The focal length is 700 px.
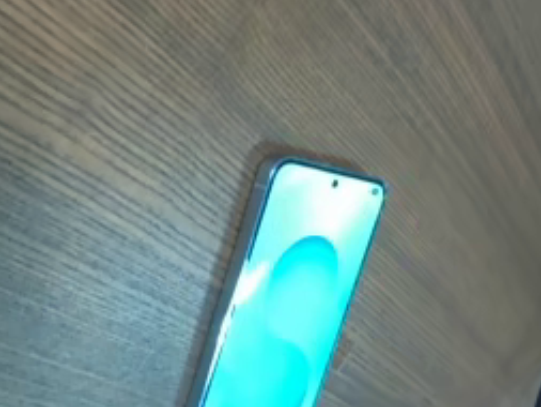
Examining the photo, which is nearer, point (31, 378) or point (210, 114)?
point (31, 378)

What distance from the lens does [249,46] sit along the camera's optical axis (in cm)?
22.9

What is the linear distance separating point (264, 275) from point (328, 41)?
0.282 feet

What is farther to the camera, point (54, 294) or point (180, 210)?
point (180, 210)

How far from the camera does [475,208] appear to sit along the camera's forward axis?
0.373 meters

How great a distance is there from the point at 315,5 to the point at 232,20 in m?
0.039

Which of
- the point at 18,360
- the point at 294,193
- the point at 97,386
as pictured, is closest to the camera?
the point at 18,360

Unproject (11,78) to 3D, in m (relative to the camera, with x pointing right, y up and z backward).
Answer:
(-0.066, 0.032, -0.171)

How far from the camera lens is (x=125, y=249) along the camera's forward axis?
21.4 cm

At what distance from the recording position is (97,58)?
189 millimetres

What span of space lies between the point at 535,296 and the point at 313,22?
0.291m

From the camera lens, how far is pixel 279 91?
245mm

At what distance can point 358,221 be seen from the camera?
285mm

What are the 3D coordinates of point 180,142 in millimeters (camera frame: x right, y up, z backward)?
(-29, 19, -219)

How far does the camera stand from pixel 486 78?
34.3cm

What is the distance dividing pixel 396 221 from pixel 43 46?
193 mm

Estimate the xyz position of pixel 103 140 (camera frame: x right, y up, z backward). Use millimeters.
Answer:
(-48, 18, -197)

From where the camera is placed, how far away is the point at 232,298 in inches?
9.79

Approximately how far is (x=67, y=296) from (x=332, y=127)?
12.2 cm

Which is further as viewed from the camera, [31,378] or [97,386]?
[97,386]

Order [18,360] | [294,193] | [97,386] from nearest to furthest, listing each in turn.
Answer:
1. [18,360]
2. [97,386]
3. [294,193]

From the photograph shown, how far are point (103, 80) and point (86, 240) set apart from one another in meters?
0.047

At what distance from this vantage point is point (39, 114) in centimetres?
17.9
